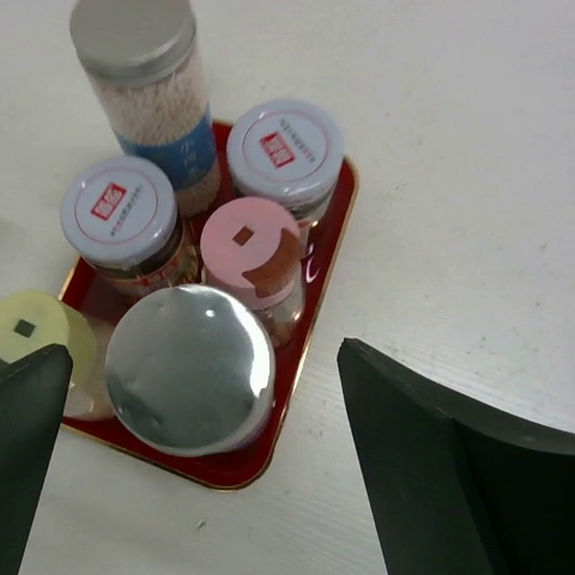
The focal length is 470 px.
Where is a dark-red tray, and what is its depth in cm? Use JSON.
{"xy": [294, 350], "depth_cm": 30.1}
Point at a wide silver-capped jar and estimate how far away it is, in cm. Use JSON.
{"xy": [191, 367], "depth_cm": 15.3}
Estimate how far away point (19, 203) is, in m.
0.370
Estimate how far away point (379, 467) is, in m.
0.112
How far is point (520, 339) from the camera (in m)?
0.298
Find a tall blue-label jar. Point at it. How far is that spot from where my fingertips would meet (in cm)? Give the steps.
Where the fingertips would meet: at (203, 353), depth ≈ 14.9 cm
Tall blue-label jar: at (147, 90), depth ≈ 22.3 cm
Forward = object depth - fingertip depth = 22.3 - 14.9 = 7.4 cm
Right of the fingertips ≈ -2.9 cm
Down from the fingertips ≈ -11.5 cm
Total distance = √(forward² + right² + down²) = √(7.4² + (-2.9)² + (-11.5)²) = 14.0 cm
